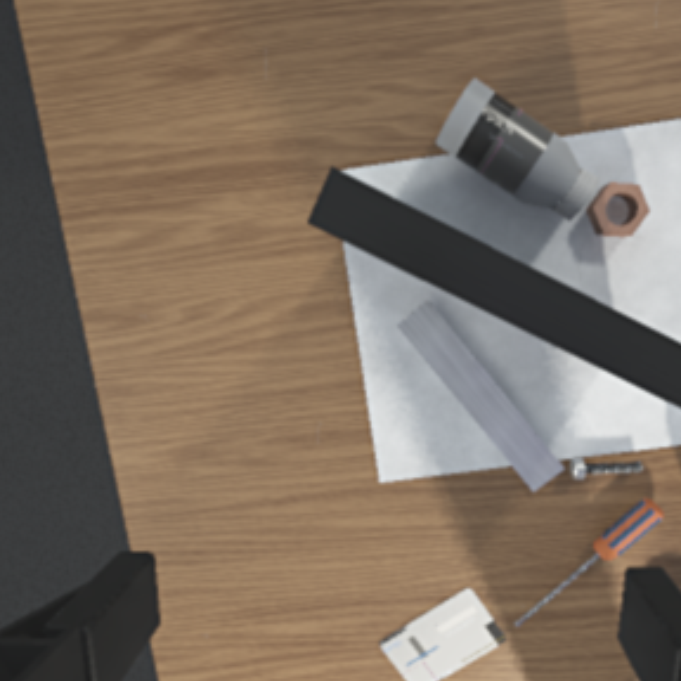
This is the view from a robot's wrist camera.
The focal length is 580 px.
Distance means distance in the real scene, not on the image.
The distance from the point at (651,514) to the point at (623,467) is 3.9 centimeters.
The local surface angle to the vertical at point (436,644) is 90 deg.
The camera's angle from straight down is 10 deg.
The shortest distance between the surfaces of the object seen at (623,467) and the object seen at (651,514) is 2.1 centimeters.
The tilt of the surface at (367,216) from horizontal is 0 deg.
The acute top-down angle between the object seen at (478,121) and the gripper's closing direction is 32 deg.
